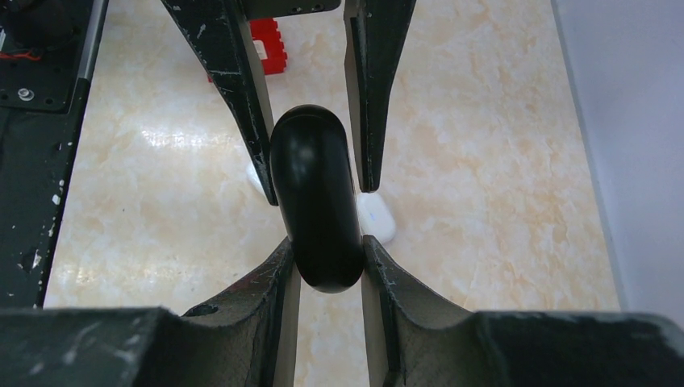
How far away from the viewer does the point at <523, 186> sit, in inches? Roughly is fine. Approx. 20 in.
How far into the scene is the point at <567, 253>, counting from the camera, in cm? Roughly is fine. Approx. 49 cm.
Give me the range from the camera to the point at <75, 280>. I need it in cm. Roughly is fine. Approx. 34 cm.
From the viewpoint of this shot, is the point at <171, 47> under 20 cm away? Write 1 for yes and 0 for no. 0
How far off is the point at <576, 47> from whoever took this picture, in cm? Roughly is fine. Approx. 61 cm.
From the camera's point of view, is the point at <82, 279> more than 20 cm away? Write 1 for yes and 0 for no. 1
